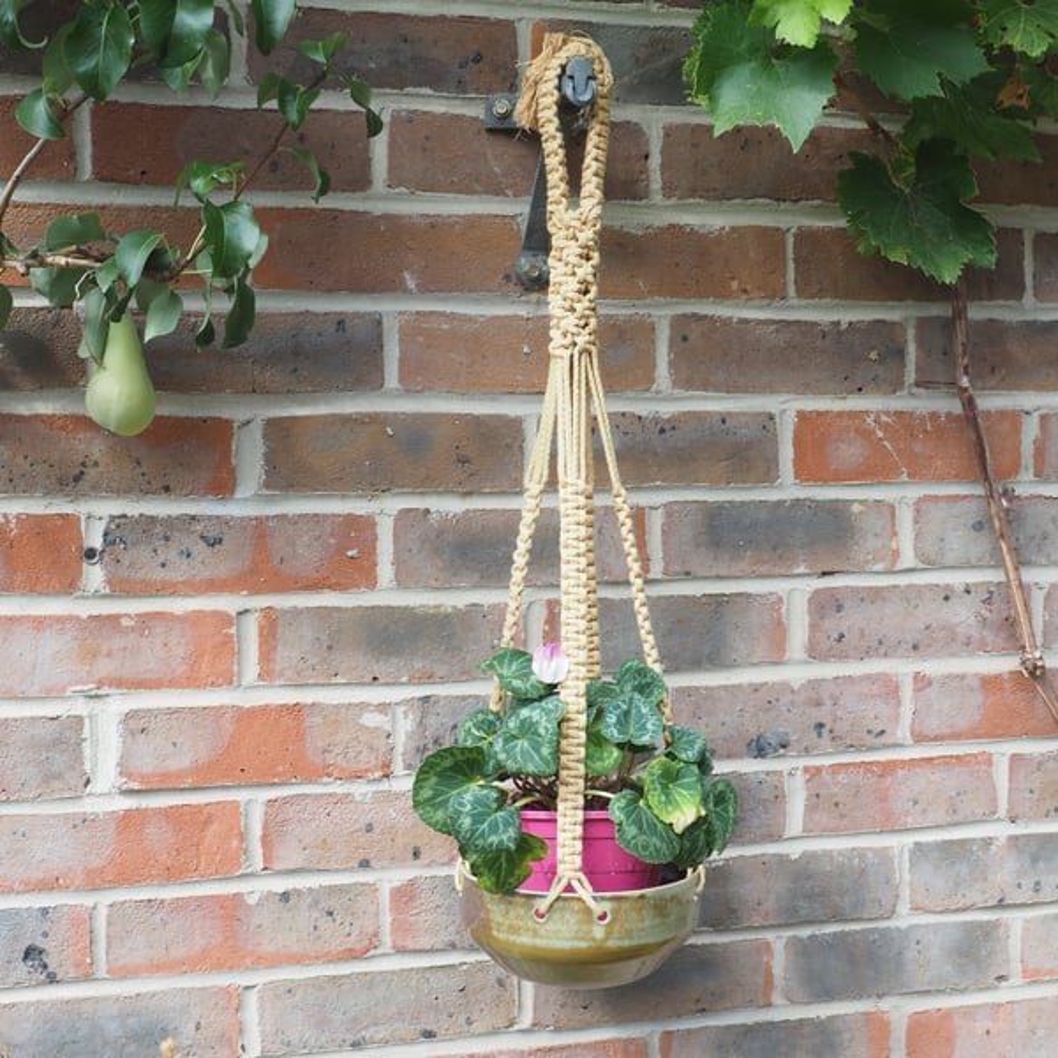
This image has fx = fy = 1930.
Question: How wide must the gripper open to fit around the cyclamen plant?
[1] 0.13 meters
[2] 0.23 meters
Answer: 2

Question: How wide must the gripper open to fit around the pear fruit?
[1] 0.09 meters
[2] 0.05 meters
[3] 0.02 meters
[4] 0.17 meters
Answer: 2

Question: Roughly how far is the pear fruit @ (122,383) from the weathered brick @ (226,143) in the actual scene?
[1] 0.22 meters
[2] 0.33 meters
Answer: 1

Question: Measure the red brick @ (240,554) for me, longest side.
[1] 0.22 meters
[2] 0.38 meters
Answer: 1

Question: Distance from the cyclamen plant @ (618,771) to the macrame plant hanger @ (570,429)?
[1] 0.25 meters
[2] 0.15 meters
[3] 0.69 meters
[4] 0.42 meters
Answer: 1

